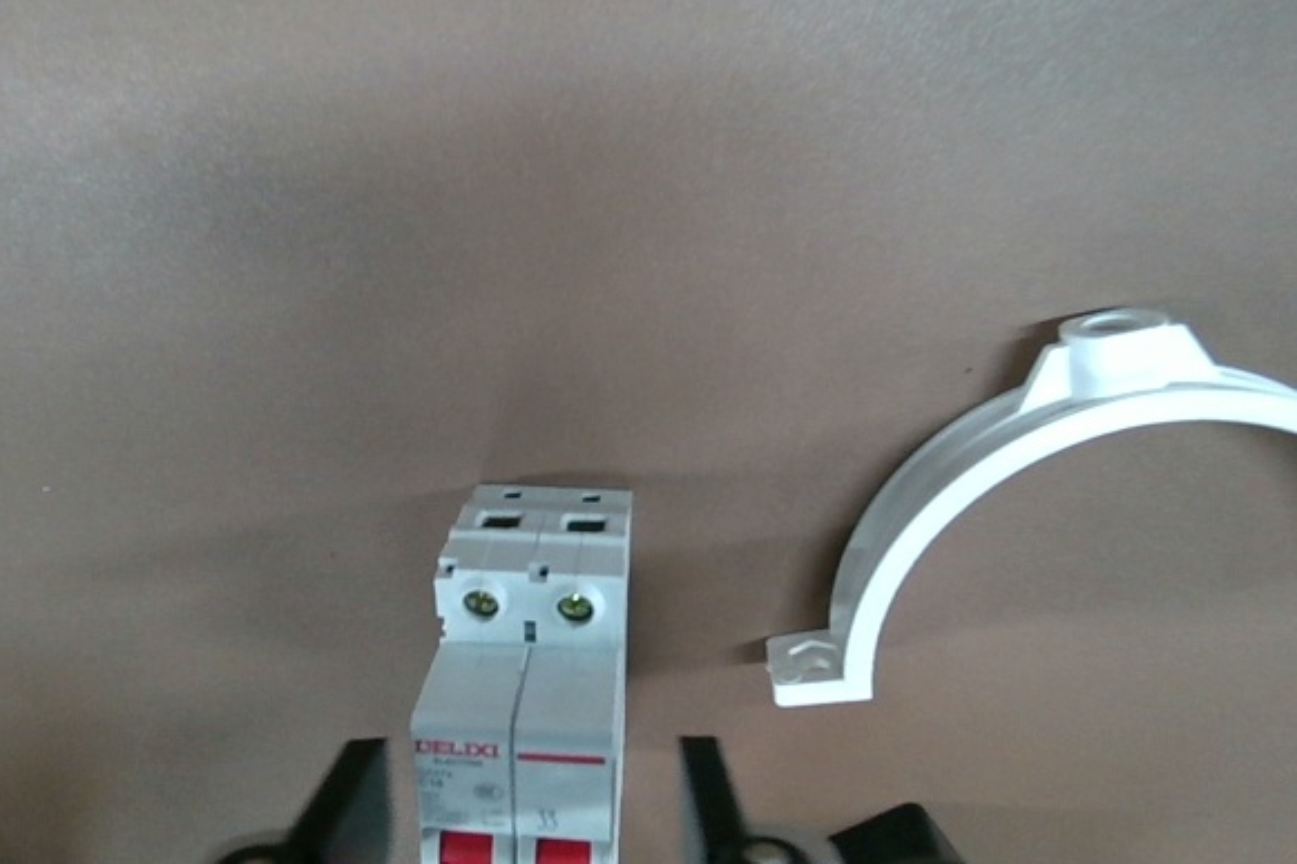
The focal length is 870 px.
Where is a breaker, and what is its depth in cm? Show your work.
Location: (516, 726)
Endpoints: (416, 710), (622, 719)
Size in the image = √((622 - 416)² + (719 - 710)²) = 206 px
Actual size ≈ 3.6 cm
Distance = focal length × actual size / size in the image = 870 × 3.6 / 206 = 15.2 cm
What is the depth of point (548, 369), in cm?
18.7
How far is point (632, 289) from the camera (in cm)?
17.8
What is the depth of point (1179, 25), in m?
0.150
